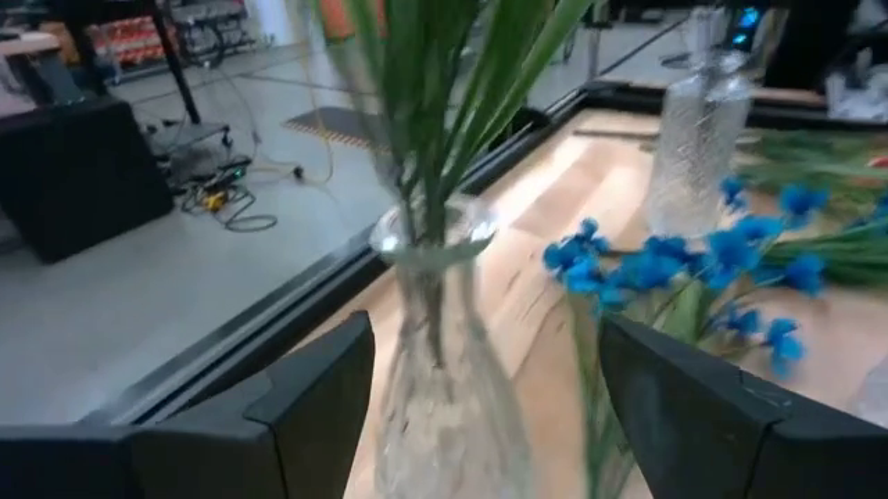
Centering the tool tip on the vase near <443, 374> calls for a sideways translation of 0.5in to the left.
The gripper's vertical error to the vase near <443, 374>, expressed in its own frame, is 1.6in down.
The approach-axis offset between the TCP and the vase near <443, 374> is 1.5in.
